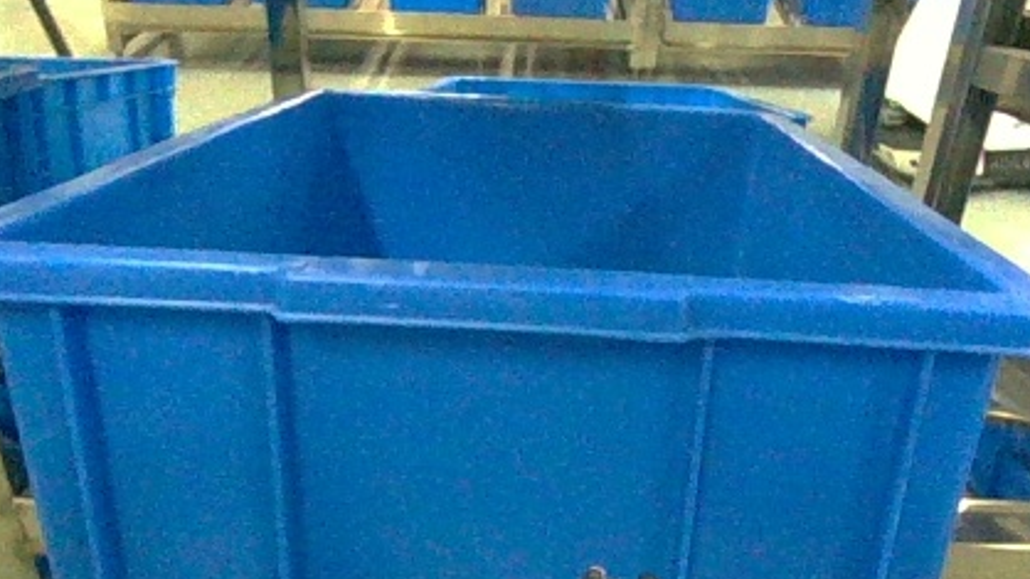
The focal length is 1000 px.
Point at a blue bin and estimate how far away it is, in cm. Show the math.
Pixel: (368, 365)
Edge pixels: (8, 369), (979, 430)
Span in pixels = √((979 - 8)² + (430 - 369)²) = 973 px
Physical span ≈ 31.1 cm
Depth = focal length × physical span / span in pixels = 1000 × 31.1 / 973 = 32.0 cm
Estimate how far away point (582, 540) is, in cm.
33.3
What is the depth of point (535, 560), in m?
0.338
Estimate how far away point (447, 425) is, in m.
0.316
